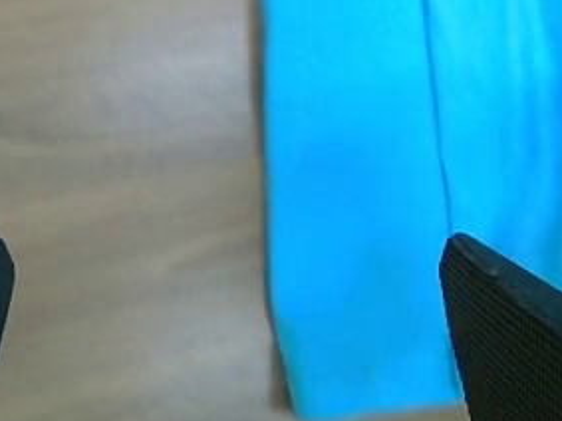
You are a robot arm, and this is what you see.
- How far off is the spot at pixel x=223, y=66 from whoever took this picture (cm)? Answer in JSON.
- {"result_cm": 32.2}
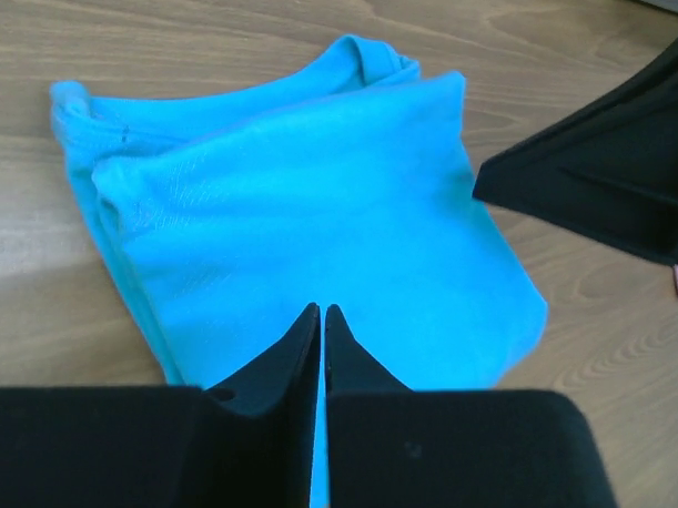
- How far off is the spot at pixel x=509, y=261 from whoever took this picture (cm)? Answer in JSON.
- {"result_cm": 24.4}
